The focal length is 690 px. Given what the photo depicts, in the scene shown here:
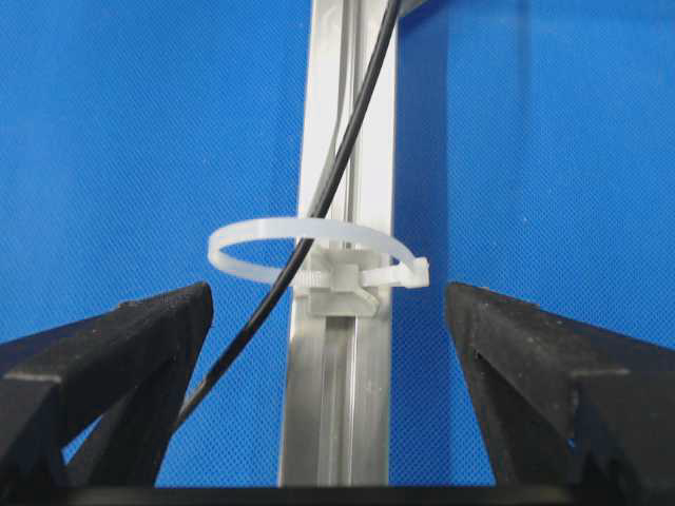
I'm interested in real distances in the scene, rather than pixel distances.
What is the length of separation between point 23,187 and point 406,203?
0.437 feet

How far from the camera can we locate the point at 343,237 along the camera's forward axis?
15.1 centimetres

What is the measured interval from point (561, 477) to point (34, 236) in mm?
187

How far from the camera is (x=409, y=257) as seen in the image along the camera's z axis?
172 mm

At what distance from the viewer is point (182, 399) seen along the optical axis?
0.14 meters

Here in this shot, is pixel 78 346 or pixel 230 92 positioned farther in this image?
pixel 230 92

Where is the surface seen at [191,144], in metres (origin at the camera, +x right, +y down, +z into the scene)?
(-0.051, -0.042, 0.245)

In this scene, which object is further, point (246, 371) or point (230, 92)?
point (230, 92)

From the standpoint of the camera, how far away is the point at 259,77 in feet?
0.84

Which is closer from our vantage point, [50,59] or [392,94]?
[392,94]

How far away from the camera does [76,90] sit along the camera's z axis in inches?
9.94

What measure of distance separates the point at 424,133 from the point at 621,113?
0.07 metres

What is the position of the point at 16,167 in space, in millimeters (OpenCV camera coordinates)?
(-111, -34, 240)

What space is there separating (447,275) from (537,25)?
112mm

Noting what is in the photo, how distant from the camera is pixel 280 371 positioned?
0.22m

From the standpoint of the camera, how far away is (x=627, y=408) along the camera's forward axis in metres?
0.09

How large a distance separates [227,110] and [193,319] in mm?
124

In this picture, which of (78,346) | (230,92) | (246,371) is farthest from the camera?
(230,92)

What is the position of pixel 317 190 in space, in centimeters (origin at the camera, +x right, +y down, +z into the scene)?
(-0.5, -2.3, 21.4)

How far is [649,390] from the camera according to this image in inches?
3.54

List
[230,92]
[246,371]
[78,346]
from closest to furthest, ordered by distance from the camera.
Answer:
[78,346], [246,371], [230,92]

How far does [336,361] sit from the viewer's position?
0.658ft

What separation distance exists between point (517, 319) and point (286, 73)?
16.7cm
